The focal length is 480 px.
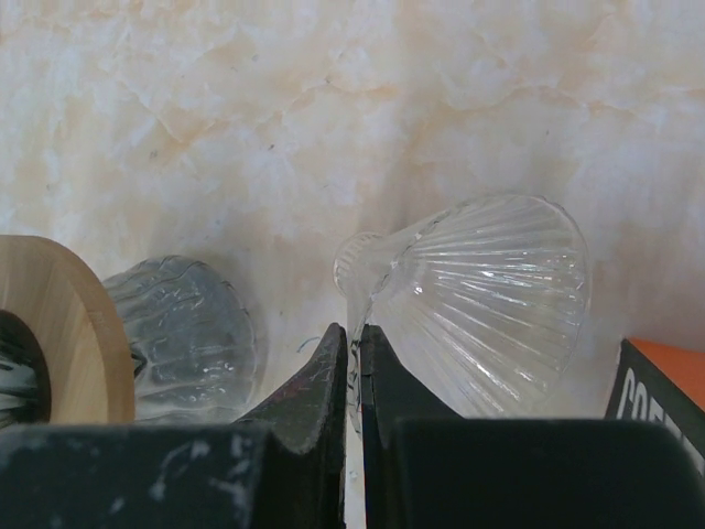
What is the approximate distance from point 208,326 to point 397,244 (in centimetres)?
10.5

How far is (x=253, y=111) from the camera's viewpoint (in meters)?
0.27

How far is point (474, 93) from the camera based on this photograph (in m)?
0.22

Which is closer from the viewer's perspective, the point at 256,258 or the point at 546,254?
the point at 546,254

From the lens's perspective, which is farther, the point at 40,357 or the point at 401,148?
the point at 401,148

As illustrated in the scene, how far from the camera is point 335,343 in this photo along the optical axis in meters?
0.12

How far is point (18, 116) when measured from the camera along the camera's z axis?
1.165 feet

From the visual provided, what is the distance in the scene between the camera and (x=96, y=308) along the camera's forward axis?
0.573 ft

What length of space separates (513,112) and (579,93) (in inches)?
1.09

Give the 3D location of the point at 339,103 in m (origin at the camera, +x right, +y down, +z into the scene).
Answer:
(-0.006, -0.083, 0.245)

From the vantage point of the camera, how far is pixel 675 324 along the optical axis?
18.4cm

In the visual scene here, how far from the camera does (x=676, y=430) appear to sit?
0.10 metres

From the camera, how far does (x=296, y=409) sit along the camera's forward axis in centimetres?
8.3

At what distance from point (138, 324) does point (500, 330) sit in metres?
0.17

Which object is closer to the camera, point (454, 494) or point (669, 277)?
point (454, 494)

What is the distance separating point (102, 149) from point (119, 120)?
0.02 metres

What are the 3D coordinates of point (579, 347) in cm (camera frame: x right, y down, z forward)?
(9.7, 3.6, 19.9)
